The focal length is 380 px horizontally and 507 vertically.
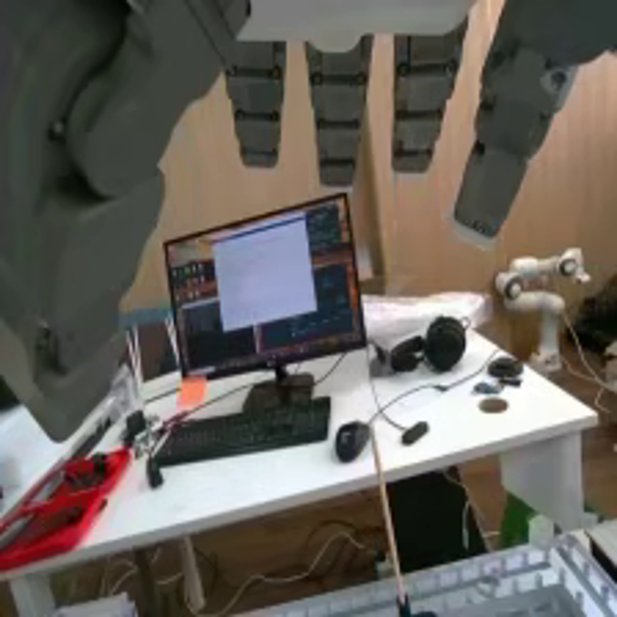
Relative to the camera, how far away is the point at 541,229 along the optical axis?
2489 millimetres

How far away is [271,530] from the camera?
1.903 m

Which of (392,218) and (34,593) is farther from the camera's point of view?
(392,218)

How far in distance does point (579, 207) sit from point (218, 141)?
2434 mm

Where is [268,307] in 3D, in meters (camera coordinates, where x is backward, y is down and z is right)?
(-1.039, 0.000, -0.120)

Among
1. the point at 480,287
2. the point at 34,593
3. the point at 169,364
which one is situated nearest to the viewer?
the point at 34,593

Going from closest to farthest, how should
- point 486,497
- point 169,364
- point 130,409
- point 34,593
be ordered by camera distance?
point 34,593, point 130,409, point 486,497, point 169,364

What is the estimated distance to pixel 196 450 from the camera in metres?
0.891

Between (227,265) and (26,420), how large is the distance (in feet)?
2.038

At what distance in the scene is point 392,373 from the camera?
104.3 cm

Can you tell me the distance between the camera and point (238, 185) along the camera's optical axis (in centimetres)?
258.6

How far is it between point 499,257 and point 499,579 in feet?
7.868

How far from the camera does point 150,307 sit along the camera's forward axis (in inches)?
105.24

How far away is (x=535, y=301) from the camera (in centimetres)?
231.4

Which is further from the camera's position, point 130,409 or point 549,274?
point 549,274

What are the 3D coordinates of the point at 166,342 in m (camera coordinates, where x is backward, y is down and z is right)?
(-2.313, 0.165, -0.895)

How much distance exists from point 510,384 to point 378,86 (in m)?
1.905

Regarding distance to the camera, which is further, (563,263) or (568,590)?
(563,263)

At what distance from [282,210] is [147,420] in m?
0.619

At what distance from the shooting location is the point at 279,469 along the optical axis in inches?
30.55

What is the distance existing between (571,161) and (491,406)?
89.32 inches

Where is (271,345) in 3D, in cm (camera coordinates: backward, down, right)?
(-104.2, 8.0, -11.3)

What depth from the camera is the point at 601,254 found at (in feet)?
8.321
